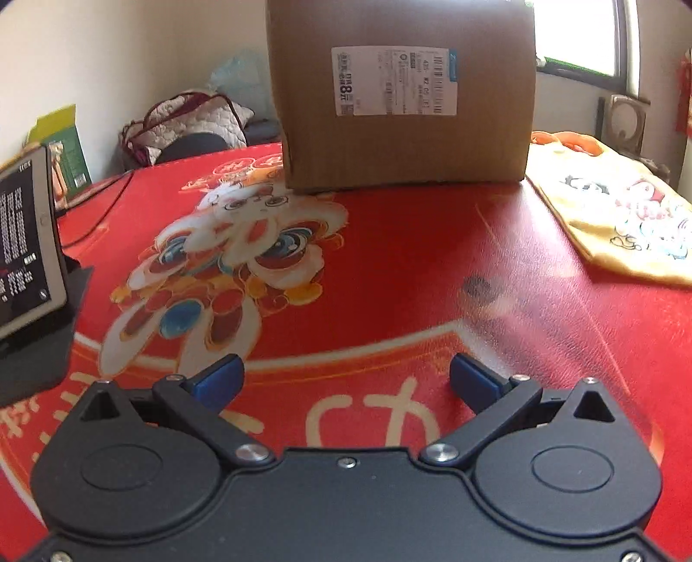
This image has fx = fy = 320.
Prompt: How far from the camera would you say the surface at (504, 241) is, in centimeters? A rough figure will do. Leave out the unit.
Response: 25

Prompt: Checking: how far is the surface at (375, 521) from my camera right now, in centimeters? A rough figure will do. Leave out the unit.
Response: 4

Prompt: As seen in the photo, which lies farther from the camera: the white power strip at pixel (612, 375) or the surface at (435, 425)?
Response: Not found

